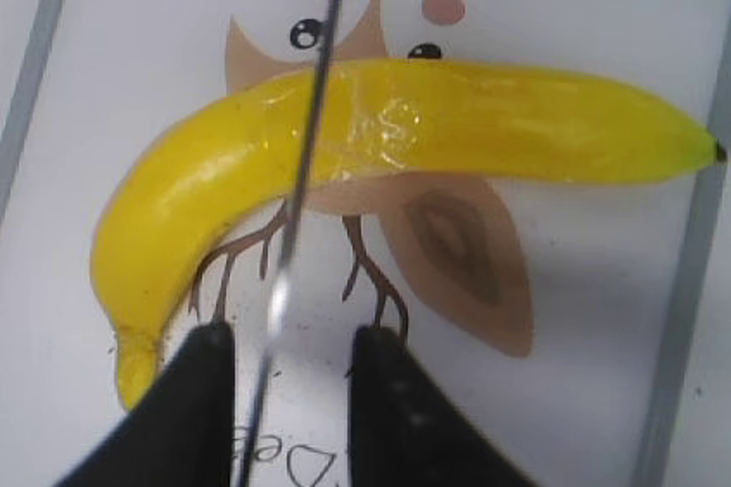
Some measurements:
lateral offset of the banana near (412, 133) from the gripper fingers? 3.5 centimeters right
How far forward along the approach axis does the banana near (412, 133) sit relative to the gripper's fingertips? Roughly 12.9 centimeters
